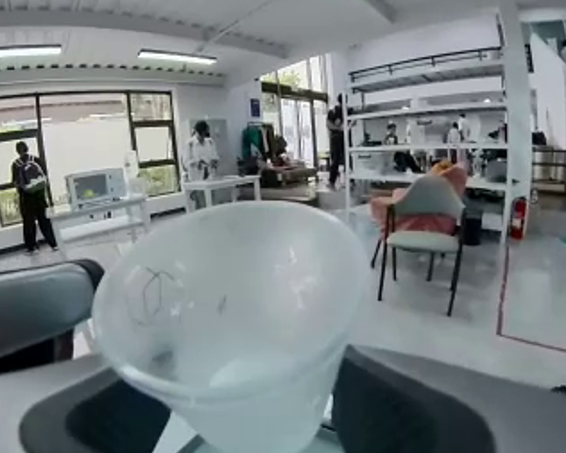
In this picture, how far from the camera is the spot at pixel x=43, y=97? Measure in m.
It's roughly 3.351 meters from the lens.
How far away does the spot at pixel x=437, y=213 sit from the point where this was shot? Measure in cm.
Maybe 187.4 centimeters.
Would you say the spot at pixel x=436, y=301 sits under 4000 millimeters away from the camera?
Yep.
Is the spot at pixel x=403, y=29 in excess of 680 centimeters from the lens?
Nope.
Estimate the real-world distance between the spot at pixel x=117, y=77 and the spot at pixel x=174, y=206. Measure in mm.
That's roughly 2815 millimeters.
